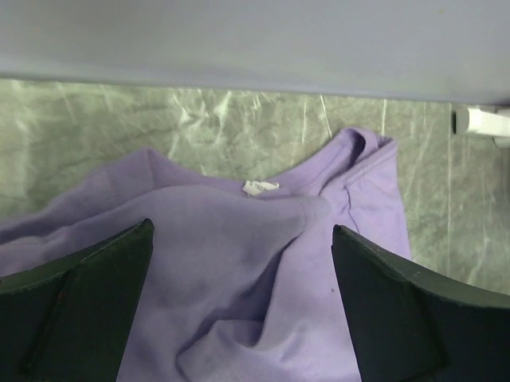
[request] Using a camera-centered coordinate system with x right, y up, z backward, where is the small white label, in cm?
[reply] [0.0, 0.4, -20.2]
